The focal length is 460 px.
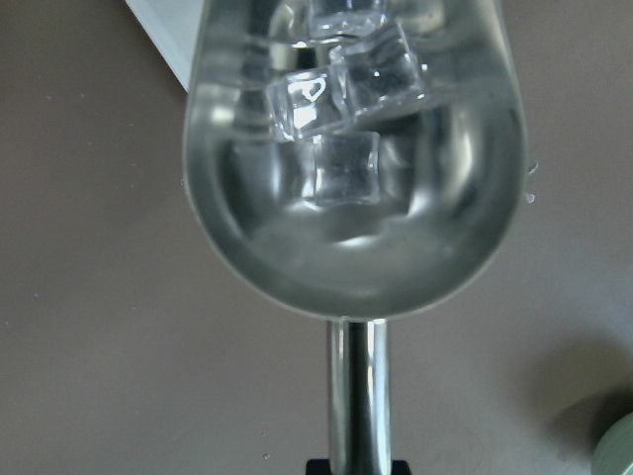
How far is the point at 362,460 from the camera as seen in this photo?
0.109m

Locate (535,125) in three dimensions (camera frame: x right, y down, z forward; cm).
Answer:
(15.0, -7.6, 31.4)

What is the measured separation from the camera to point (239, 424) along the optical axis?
1.227 feet

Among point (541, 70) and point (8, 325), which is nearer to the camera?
point (541, 70)

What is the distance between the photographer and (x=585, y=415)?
1.315 feet

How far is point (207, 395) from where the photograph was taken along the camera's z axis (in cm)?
36.3

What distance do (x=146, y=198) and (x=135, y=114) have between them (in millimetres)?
55

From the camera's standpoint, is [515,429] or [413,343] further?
[515,429]

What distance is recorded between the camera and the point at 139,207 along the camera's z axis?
1.019ft

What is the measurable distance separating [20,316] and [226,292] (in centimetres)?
14.8

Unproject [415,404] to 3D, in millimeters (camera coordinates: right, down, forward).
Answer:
(82, 140, 382)

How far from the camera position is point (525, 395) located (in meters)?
0.388

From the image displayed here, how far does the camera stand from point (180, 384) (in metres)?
0.358

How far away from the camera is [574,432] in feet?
1.333

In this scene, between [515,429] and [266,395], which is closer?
[266,395]

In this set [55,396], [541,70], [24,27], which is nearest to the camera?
[24,27]

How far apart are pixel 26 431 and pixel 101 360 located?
0.092m

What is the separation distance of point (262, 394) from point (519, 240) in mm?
232

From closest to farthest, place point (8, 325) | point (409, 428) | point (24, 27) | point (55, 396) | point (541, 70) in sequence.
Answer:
point (24, 27) → point (541, 70) → point (8, 325) → point (55, 396) → point (409, 428)

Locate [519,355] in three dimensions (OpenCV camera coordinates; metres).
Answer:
(0.166, 0.098, 0.375)

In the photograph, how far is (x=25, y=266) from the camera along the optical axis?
31.7 centimetres

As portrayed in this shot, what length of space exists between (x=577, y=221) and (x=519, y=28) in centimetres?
14.5

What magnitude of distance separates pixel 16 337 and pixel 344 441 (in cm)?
31.8
